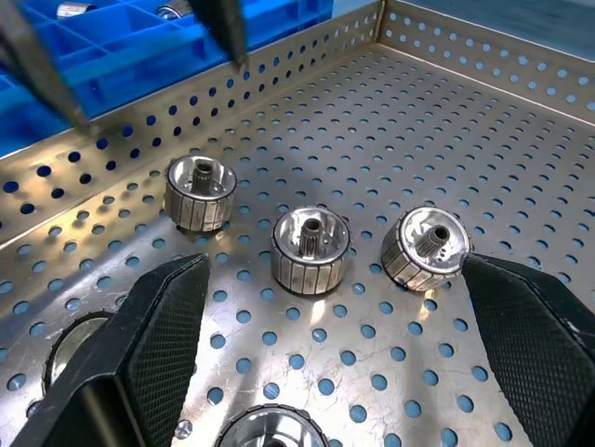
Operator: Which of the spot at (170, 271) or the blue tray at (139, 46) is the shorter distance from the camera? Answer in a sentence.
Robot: When the spot at (170, 271) and the blue tray at (139, 46) are compared by distance to the camera, the closer is the spot at (170, 271).
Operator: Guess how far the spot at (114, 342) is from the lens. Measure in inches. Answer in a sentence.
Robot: The spot at (114, 342) has a depth from the camera of 2.4 in.
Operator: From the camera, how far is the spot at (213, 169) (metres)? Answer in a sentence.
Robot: The distance between the lens and the spot at (213, 169) is 0.188 m.
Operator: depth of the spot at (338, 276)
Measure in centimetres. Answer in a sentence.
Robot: The distance between the lens and the spot at (338, 276) is 16.5 cm.
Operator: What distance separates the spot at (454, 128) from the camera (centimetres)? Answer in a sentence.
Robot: The spot at (454, 128) appears at a camera distance of 26.6 cm.
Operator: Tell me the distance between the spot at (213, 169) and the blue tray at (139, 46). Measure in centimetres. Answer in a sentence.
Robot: The distance separating the spot at (213, 169) and the blue tray at (139, 46) is roughly 8.2 cm.
